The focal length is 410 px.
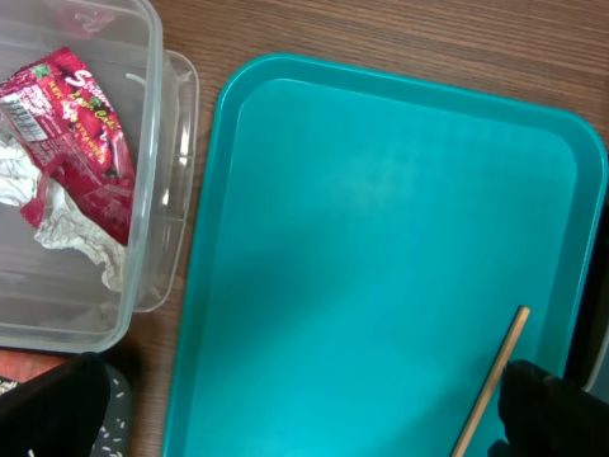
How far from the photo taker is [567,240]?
33.1 centimetres

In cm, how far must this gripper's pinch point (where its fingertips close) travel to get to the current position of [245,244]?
22.6

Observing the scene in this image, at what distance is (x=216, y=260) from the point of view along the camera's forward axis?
12.41 inches

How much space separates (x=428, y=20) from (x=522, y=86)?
91 millimetres

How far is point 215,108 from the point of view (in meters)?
0.294

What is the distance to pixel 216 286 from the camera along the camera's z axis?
0.317 m

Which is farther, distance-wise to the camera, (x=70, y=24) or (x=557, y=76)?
(x=557, y=76)

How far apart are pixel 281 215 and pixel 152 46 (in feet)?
0.491

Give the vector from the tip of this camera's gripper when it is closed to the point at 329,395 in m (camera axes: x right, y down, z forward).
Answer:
(0.021, 0.100, 0.235)

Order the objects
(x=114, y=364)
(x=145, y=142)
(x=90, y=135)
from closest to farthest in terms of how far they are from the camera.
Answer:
(x=145, y=142), (x=90, y=135), (x=114, y=364)

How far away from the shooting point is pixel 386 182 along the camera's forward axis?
0.320 meters

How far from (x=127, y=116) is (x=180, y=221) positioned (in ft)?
0.277

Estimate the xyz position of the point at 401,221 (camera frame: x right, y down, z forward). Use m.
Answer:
(0.076, -0.005, 0.323)

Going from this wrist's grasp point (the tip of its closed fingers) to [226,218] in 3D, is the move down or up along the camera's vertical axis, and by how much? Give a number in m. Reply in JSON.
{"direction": "up", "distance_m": 0.041}

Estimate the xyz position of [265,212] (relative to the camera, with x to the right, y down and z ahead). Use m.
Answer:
(-0.029, -0.012, 0.315)

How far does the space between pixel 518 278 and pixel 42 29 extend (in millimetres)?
403

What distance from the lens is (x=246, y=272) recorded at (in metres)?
0.318

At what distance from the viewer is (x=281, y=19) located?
306 mm

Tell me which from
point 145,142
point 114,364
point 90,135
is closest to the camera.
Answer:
point 145,142

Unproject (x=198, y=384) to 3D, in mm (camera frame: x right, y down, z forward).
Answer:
(-83, 122, 322)

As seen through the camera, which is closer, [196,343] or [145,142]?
[145,142]

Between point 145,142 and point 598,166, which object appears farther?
point 598,166

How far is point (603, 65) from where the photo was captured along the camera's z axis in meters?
0.328

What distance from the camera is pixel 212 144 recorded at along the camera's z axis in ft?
0.974

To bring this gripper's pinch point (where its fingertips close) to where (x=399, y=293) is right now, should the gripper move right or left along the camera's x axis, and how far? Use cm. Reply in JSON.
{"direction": "right", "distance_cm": 7.6}

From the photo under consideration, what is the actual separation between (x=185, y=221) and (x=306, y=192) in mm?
94

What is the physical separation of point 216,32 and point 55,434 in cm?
29.1
